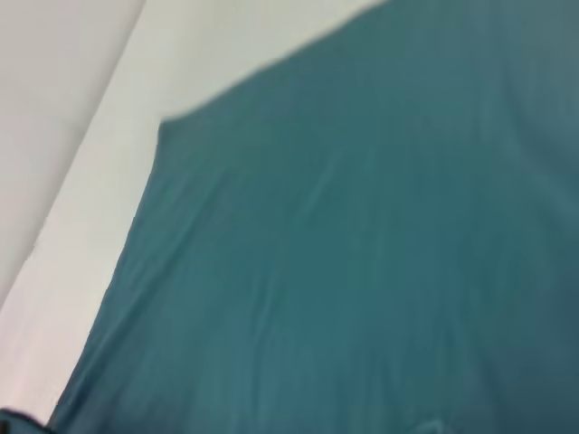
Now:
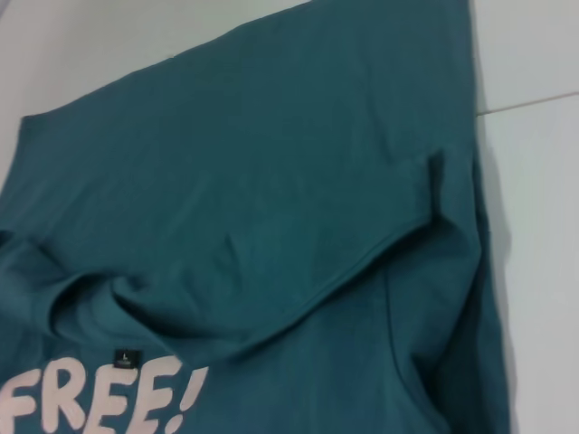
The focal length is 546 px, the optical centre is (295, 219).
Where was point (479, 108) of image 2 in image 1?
out of view
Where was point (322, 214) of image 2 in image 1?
[459, 172]
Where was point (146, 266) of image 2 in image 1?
[284, 236]
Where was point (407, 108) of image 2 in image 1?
[546, 58]
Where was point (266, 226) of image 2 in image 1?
[400, 189]
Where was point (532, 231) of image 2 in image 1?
out of view
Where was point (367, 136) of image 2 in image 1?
[503, 91]
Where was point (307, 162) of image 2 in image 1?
[438, 123]
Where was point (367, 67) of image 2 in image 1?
[498, 22]
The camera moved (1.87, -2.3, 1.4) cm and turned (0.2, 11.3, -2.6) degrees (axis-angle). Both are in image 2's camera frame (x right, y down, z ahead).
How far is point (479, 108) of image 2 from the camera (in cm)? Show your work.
In image 1: out of view, so can't triangulate
Depth ≈ 35.0 cm
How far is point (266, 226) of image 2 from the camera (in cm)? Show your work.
In image 1: (400, 189)
Lens distortion: small
Without the rotation = (400, 189) rotated by (-0.2, -11.3, 2.6) degrees = (292, 194)
Disparity in y = 194 - 226 = -32 px
Pixels from centre = 194 - 219 = -25 px
Depth = (focal length * move down - pixels from centre * move ahead) / disparity = (546 * (-2.3) - (-25) * 1.4) / (-32) = (-1255.8 - (-35)) / (-32) = -1220.8 / (-32) = 38.1 cm
